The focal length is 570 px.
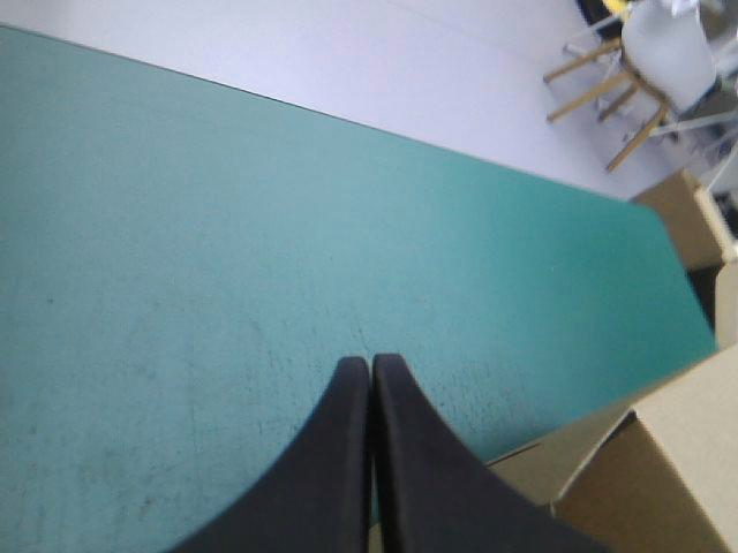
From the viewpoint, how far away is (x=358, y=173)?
61.1 cm

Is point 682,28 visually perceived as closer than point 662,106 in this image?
Yes

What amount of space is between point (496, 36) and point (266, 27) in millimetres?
1760

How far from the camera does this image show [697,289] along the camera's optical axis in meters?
1.121

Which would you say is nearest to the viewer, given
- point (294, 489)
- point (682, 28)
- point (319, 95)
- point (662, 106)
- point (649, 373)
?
point (294, 489)

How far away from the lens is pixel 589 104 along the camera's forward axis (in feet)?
12.423

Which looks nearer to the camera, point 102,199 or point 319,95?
point 102,199

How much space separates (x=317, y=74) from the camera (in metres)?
2.241

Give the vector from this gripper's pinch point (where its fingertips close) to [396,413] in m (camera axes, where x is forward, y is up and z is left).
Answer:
(-0.029, 0.005, -0.003)

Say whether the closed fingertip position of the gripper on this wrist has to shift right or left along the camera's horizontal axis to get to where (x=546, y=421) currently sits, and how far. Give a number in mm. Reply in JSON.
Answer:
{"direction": "right", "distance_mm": 184}

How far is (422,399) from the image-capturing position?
9.7 centimetres

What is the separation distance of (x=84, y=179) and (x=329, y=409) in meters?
0.401

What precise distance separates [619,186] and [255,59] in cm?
237.3

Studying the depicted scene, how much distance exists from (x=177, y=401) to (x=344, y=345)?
0.151m

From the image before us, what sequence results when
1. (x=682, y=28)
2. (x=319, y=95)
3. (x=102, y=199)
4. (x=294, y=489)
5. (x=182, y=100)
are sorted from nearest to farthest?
(x=294, y=489) < (x=102, y=199) < (x=182, y=100) < (x=319, y=95) < (x=682, y=28)

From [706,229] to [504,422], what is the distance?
840mm

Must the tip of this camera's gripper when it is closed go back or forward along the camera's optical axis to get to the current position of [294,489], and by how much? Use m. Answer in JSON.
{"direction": "back", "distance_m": 0.048}

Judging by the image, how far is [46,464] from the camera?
325 millimetres

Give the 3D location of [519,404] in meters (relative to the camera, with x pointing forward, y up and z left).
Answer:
(0.577, -0.158, -0.156)

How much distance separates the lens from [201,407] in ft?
1.286

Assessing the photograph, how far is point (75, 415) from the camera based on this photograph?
0.347 metres

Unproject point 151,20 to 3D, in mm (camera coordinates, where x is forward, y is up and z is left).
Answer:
(1848, 734, 684)

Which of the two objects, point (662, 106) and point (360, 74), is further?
point (662, 106)

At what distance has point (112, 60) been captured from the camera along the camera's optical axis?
0.502 meters

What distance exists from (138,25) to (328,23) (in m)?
0.893

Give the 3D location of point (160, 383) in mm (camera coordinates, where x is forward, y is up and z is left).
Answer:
(385, -91, 137)

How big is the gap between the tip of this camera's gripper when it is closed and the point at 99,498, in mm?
286
